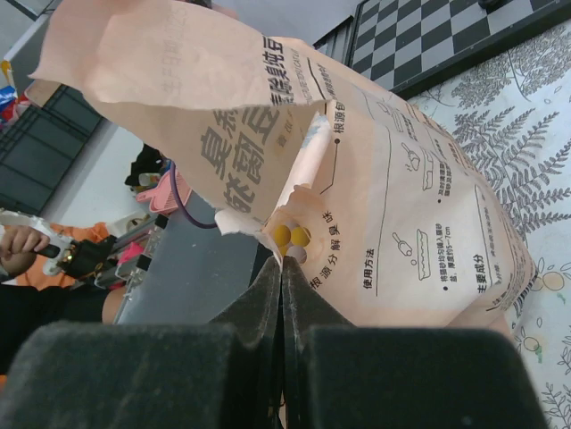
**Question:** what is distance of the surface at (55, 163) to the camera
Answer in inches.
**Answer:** 80.5

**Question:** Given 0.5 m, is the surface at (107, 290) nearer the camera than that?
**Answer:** No

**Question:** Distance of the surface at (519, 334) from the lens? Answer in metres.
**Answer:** 0.220

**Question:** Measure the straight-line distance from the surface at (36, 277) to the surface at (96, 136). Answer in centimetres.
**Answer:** 147.2

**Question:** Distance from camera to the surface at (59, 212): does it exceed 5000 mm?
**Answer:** No

